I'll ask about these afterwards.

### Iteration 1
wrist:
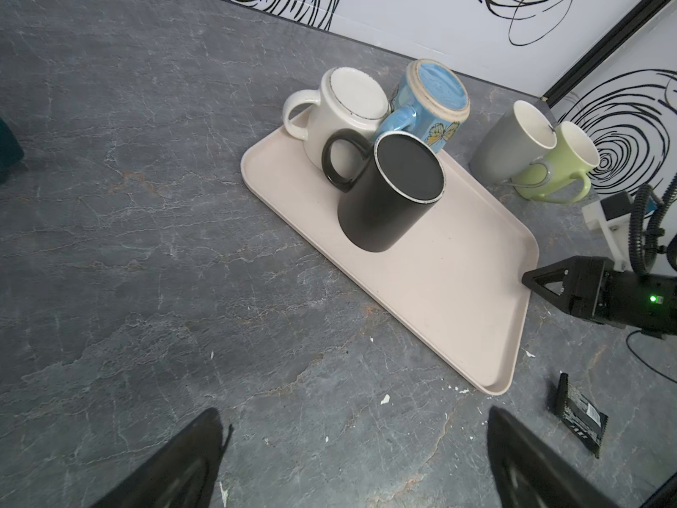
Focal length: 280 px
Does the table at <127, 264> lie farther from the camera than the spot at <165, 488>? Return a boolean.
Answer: true
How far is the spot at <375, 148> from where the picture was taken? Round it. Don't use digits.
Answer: twenty-six centimetres
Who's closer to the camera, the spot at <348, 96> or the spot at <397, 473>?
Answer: the spot at <397, 473>

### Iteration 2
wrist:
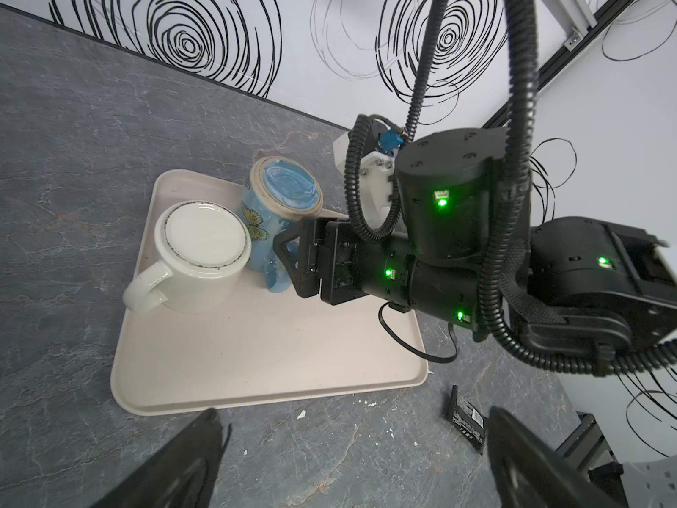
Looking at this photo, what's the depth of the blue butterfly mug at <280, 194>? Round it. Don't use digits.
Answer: thirty centimetres
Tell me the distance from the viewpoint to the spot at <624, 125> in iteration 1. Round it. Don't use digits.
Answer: sixty centimetres
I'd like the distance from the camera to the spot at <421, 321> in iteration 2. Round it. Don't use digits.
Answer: forty-nine centimetres
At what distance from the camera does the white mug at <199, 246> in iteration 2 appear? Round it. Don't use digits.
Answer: twenty-seven centimetres
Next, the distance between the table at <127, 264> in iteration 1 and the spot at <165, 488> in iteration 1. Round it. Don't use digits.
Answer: twenty-three centimetres
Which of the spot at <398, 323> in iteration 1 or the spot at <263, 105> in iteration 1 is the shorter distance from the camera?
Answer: the spot at <398, 323> in iteration 1
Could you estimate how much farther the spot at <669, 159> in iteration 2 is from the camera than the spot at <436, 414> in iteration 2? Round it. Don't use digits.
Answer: twelve centimetres
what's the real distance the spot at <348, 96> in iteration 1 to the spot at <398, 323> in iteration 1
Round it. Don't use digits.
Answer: twenty-three centimetres
